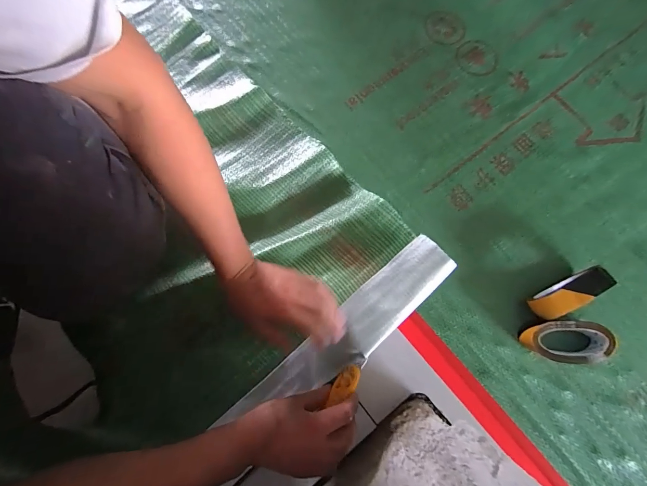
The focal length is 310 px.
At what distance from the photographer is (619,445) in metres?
0.533

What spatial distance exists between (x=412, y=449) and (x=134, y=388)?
0.470 metres

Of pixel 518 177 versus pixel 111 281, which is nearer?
pixel 111 281

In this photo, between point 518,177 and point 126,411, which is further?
point 518,177

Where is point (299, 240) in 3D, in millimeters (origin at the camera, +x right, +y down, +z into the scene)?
(-42, -4, 558)

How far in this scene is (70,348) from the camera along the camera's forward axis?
0.545m

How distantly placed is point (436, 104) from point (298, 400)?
0.624 m

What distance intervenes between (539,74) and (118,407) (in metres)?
1.057

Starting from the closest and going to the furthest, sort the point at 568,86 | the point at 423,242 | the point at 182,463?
the point at 182,463 → the point at 423,242 → the point at 568,86

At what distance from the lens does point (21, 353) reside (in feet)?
1.690

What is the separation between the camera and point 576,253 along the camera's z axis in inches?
23.43

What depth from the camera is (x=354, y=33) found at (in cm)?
71.3

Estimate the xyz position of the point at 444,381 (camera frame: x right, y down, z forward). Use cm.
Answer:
(21.0, 23.9, 54.3)

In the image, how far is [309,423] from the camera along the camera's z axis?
0.415 metres

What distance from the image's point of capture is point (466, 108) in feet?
2.157

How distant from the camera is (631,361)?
56.1cm

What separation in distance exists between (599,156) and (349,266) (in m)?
0.571

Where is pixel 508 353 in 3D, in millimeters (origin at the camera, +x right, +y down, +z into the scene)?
(324, 193, 548)

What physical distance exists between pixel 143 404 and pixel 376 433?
0.405m

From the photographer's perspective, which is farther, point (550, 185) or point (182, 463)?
point (550, 185)

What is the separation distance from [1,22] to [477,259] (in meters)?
0.642

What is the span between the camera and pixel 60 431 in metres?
0.548

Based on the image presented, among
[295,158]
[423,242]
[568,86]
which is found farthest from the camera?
[568,86]
